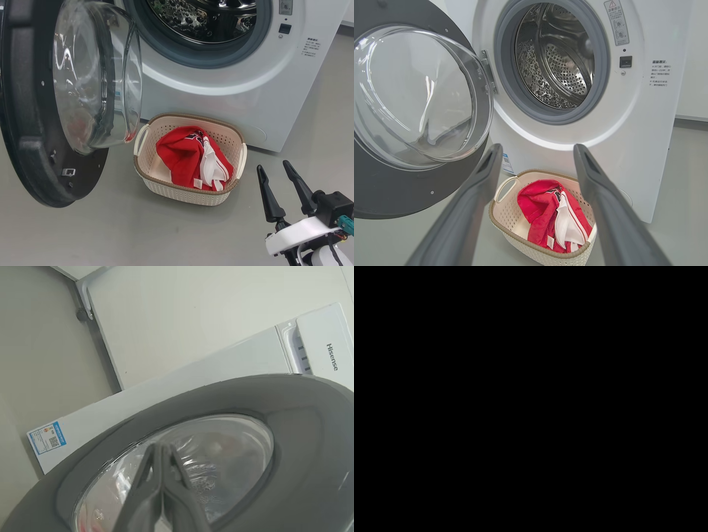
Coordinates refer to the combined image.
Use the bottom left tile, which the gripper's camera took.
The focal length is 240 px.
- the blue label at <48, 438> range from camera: 61cm
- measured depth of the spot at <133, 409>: 54cm
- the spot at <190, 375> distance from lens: 51cm
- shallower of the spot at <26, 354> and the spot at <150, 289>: the spot at <26, 354>
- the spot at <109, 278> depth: 114cm
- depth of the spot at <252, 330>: 100cm
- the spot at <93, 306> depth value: 115cm
